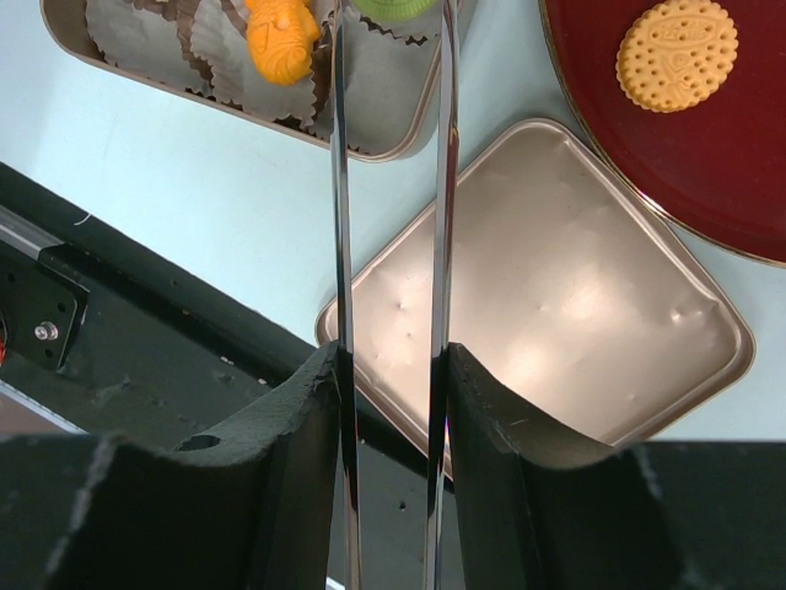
[request] To bring the tan metal tin seen at (585,306) to the dark-red plate seen at (708,162), should the robot move it toward the left or the right side of the image?
[reply] Right
[request] Is the orange round cookie to the left or right of the gripper in the image?
[reply] Right
[request] The tan metal tin seen at (585,306) won't move. To reach it, does the dark-red plate seen at (708,162) go up or down in the image?
[reply] Down
[request] Can you tell me whether moving the gripper 20 cm forward would bring its fingertips beyond the tan metal tin seen at (585,306)?
[reply] Yes
[request] To land on the dark-red plate seen at (708,162), should the orange round cookie move up or down on screen?
[reply] Down
